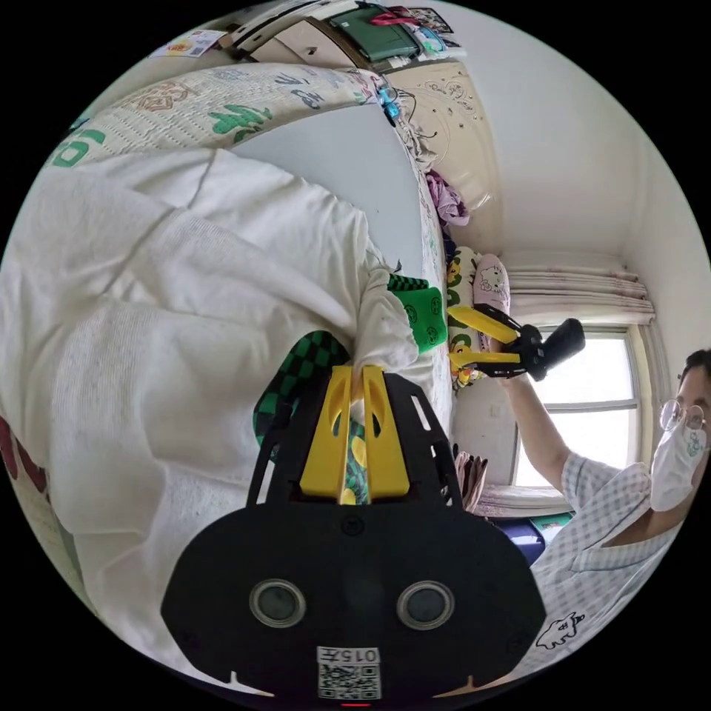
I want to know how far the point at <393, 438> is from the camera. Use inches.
Maybe 3.0 in.
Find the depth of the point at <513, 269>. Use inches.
It's about 63.1 in away.
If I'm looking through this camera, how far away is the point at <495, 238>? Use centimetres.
I'd estimate 158.0 cm.
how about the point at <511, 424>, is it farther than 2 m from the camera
no
